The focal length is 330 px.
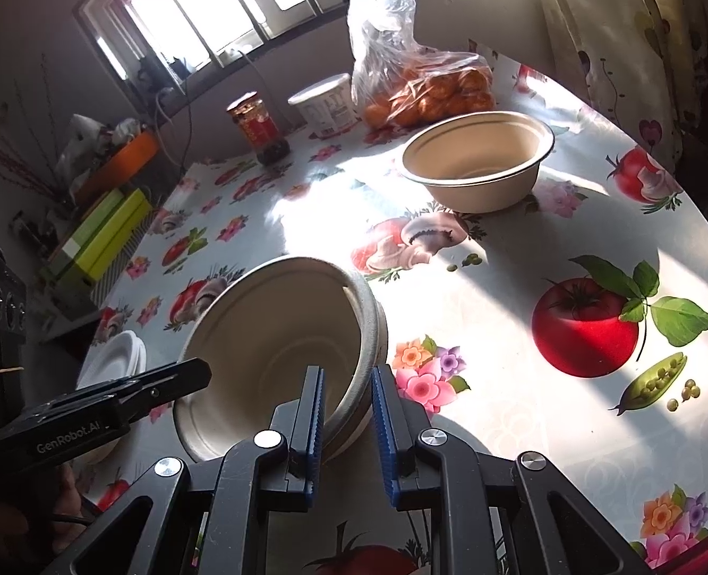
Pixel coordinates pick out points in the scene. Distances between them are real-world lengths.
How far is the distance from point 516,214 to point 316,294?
16.7 cm

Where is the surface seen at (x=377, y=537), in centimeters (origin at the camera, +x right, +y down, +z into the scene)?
(1.3, 12.4, 12.8)

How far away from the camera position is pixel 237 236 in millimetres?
411

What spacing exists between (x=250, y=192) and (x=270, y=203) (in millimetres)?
98

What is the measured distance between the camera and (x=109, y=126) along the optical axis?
66.9 cm

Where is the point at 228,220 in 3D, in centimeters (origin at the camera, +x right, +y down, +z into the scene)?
(-19.0, -10.3, 46.6)

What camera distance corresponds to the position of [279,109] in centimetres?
69.5

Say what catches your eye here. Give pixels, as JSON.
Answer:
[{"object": "barred window", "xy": [237, 5]}]

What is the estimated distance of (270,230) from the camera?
379mm

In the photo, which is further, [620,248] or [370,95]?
[370,95]

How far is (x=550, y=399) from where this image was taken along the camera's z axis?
139 mm

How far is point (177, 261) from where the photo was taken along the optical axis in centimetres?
45.9

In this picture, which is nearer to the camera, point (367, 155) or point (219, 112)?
point (367, 155)

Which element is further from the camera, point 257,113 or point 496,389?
point 257,113

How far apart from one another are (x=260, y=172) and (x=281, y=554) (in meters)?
0.569

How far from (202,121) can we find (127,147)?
0.214 m

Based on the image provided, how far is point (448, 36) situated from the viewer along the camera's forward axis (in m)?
0.523

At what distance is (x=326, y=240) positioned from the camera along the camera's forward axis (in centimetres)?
31.5
